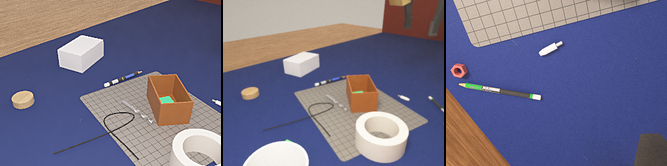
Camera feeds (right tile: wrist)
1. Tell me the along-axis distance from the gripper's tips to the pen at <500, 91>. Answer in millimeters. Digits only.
209
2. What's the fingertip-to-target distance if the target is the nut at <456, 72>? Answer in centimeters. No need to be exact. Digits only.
26
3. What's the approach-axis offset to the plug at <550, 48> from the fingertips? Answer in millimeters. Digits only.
207
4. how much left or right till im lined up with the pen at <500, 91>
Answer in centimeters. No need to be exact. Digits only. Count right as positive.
-8
